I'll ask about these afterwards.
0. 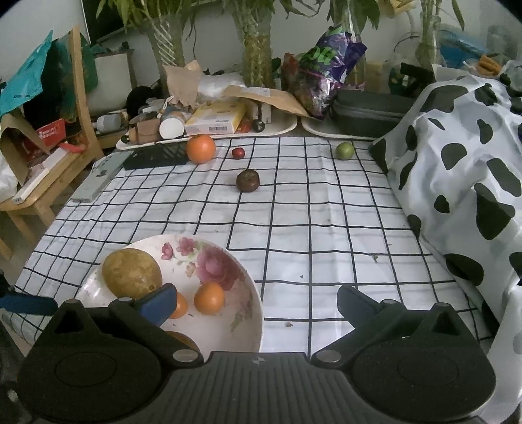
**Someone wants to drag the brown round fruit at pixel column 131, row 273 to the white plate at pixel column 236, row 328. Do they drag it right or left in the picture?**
right

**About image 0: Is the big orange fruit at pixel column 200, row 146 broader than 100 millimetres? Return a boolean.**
false

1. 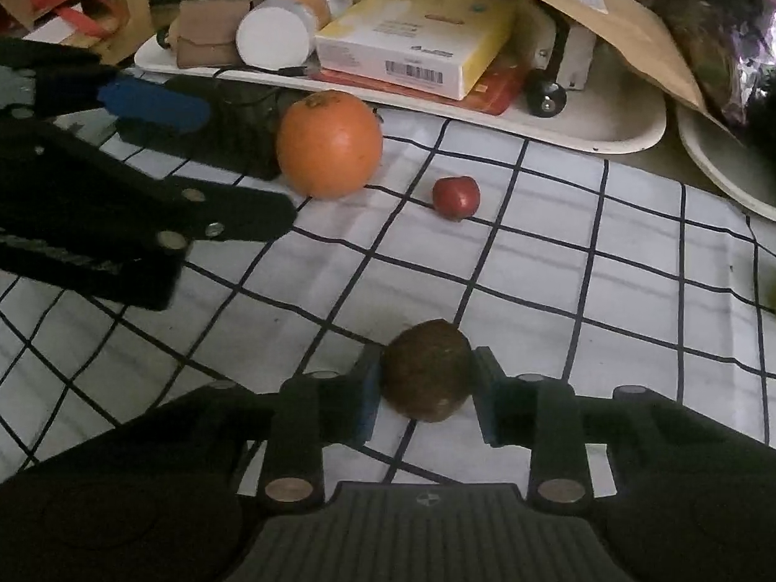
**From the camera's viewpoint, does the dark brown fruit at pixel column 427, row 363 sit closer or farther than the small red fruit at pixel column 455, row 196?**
closer

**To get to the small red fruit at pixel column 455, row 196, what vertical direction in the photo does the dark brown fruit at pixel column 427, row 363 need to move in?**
up

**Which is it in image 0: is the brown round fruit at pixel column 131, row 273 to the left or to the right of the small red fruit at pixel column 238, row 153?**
left

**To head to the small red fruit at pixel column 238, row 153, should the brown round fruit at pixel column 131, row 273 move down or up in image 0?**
up

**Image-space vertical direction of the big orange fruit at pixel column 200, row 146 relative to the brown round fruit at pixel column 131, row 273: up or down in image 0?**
up

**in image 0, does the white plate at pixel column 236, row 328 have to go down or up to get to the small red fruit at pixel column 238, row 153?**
up

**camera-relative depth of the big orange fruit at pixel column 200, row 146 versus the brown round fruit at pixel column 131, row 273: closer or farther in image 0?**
farther

